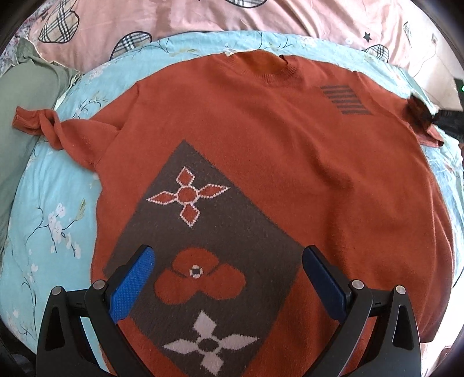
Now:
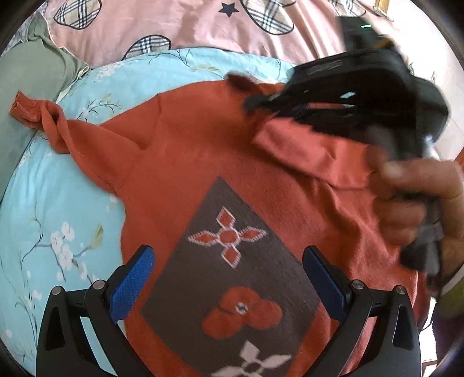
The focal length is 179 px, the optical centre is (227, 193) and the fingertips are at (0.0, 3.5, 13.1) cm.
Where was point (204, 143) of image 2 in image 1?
[172, 114]
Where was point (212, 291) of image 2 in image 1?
[167, 251]
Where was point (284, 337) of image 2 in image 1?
[249, 312]
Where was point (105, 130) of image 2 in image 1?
[93, 122]
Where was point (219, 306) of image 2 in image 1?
[172, 267]
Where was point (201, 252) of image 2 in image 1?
[159, 212]
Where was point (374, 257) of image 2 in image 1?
[373, 214]
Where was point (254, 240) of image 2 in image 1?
[213, 197]
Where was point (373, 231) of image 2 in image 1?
[371, 184]
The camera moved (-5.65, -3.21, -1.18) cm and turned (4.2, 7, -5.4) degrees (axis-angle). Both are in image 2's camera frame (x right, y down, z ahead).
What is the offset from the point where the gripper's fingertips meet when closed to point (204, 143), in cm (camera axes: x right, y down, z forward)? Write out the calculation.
Same point in image 1: (172, 114)
Lens distortion: too large to triangulate
Depth ~ 21.2 cm
Right of the camera ~ -2.9 cm
Down from the camera ~ -6.1 cm
Offset = (right, down, depth) - fingertips = (-2.9, -6.1, 21.2) - (0.0, 3.5, 13.1) = (-2.9, -9.6, 8.1) cm
Between the fingers? no
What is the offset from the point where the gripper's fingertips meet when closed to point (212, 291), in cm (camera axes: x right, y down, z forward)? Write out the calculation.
Same point in image 1: (167, 251)
Lens distortion: significant, but it mostly cancels in the depth
With the camera's turn undone = (167, 251) rotated by (-4.2, -7, 5.4) degrees = (133, 262)
Disparity in x = 133 - 212 = -79 px
Pixels from centre = 133 - 227 = -94 px
Depth = (focal length * move right - pixels from centre * move ahead) / disparity = (179 * (-5.65) - (-94) * (-1.18)) / (-79) = (-1011.35 - 110.92) / (-79) = -1122.27 / (-79) = 14.2 cm
Right of the camera ~ -1.4 cm
Down from the camera ~ 8.7 cm
Offset = (right, down, depth) - fingertips = (-1.4, 8.7, 14.2) - (0.0, 3.5, 13.1) = (-1.4, 5.2, 1.1) cm
Between the fingers? no
